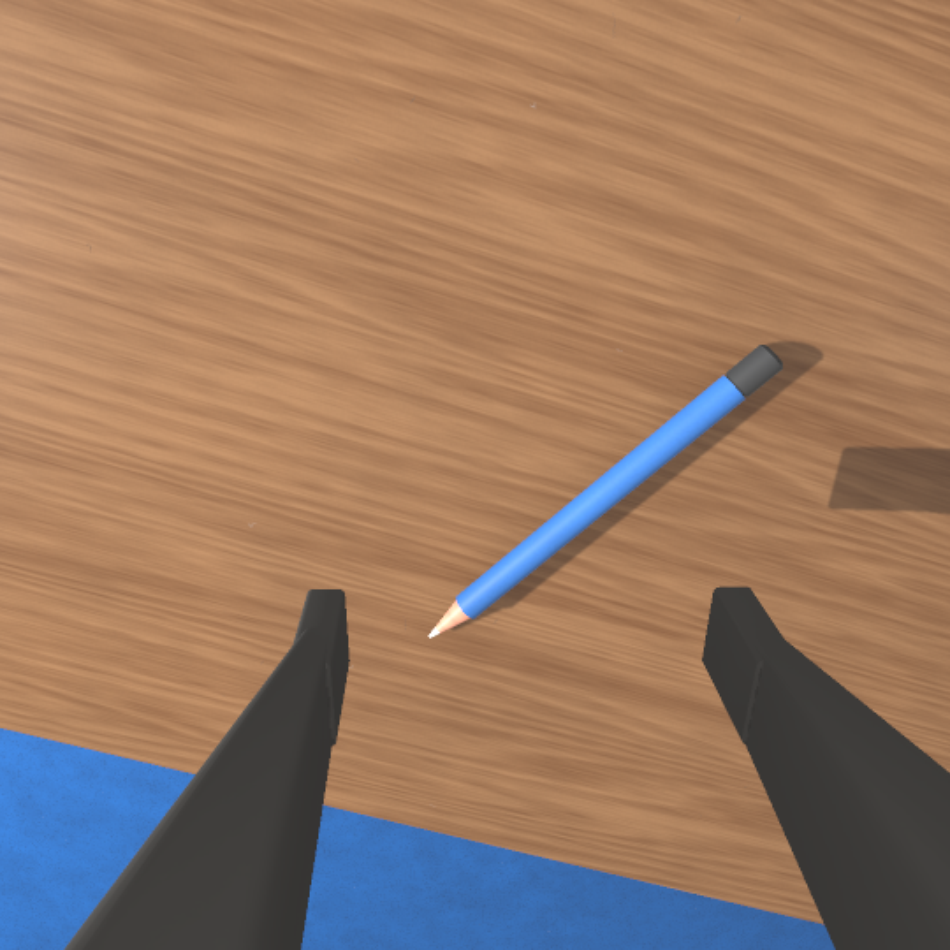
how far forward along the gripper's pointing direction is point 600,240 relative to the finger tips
8.0 cm
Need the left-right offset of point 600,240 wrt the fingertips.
2.4 cm right
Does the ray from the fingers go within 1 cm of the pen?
No
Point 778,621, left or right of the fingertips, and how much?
9.0 cm right
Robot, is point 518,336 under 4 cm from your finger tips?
No
